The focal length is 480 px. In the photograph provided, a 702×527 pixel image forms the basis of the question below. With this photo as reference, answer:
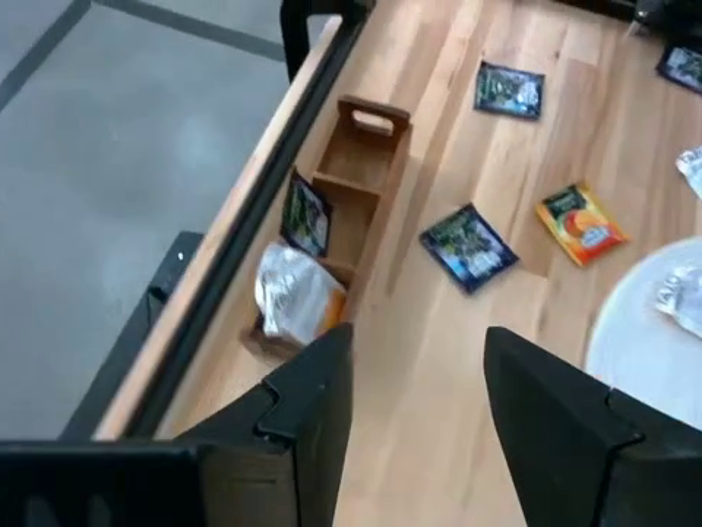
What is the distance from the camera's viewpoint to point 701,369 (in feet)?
1.295

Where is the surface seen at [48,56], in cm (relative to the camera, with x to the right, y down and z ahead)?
(-100.4, -69.1, 165.3)

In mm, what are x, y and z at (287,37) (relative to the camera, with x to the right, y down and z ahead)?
(-75, -269, 571)

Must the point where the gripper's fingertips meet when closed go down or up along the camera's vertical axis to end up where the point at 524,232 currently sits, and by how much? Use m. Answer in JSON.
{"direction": "up", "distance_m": 0.051}

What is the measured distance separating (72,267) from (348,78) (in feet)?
3.733

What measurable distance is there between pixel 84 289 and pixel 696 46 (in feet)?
4.657

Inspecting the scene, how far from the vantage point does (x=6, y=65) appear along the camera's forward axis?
1.644m

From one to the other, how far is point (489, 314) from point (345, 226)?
6.14 inches

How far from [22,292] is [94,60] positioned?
0.814m

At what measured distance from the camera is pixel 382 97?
522 millimetres

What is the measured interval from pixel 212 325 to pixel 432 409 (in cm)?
20.4

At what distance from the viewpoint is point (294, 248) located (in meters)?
0.392

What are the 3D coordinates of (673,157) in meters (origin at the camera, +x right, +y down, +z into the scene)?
(0.349, -0.115, 0.484)

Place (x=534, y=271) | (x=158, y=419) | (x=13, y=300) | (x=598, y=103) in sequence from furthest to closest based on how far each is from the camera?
(x=13, y=300) → (x=598, y=103) → (x=534, y=271) → (x=158, y=419)

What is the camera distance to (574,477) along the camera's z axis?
0.215 feet

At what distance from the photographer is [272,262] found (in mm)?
374

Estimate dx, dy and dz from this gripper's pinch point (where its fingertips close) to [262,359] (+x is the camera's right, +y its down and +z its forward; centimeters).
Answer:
(-9.4, 6.2, 30.5)

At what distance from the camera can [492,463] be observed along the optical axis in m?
0.374

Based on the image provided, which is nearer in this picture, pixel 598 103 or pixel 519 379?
pixel 519 379

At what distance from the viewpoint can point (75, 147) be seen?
1504 millimetres

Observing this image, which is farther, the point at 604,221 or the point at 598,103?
the point at 598,103

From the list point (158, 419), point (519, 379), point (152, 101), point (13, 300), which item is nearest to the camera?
point (519, 379)

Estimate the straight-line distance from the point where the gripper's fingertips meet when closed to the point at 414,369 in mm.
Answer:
308

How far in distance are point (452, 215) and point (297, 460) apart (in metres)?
0.420

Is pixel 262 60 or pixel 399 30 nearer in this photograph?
pixel 399 30

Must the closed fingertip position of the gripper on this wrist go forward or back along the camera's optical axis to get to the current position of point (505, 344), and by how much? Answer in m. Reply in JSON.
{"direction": "back", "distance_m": 0.018}

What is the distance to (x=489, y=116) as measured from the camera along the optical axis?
1.673ft
